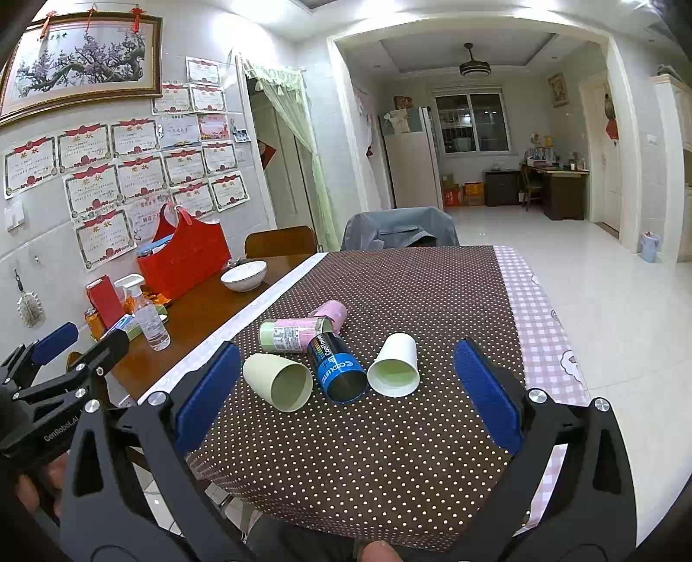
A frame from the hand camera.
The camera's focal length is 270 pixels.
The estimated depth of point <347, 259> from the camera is 91.8 centimeters.
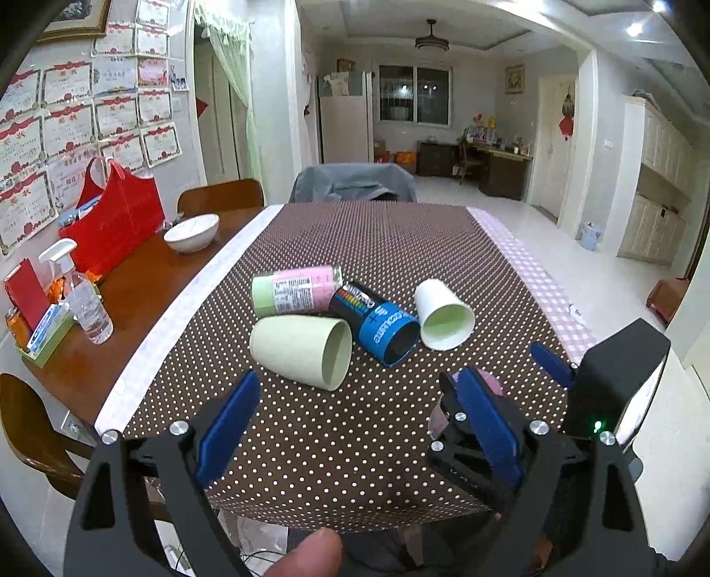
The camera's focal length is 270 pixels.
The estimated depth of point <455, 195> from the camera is 341.0 centimeters.
